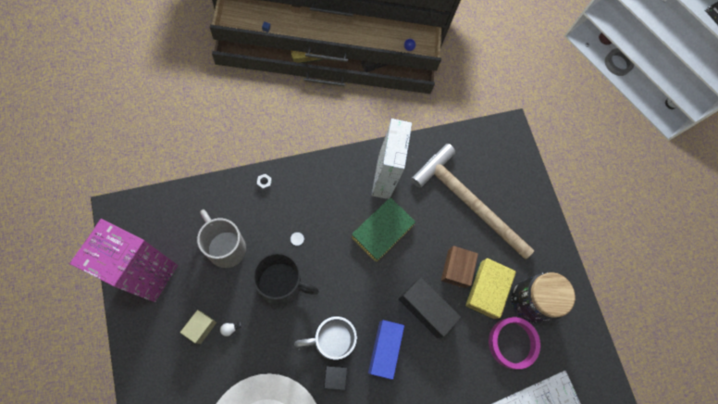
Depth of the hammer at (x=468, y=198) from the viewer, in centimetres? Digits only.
104

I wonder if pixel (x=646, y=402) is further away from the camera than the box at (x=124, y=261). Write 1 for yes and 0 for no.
1

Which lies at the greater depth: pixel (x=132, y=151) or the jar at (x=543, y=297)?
pixel (x=132, y=151)

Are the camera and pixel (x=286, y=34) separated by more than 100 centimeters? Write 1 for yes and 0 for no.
1

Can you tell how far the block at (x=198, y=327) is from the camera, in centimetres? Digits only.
90

